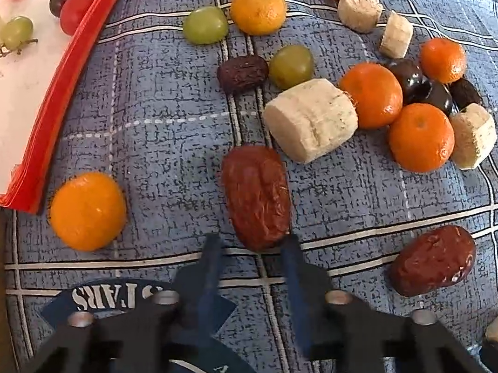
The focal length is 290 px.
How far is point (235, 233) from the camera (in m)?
0.127
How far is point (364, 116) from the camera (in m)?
0.129
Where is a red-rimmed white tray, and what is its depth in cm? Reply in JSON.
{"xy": [23, 193], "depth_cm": 10.5}
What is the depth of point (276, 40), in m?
0.161
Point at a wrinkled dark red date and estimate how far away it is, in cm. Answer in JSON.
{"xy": [254, 172], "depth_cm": 11.6}
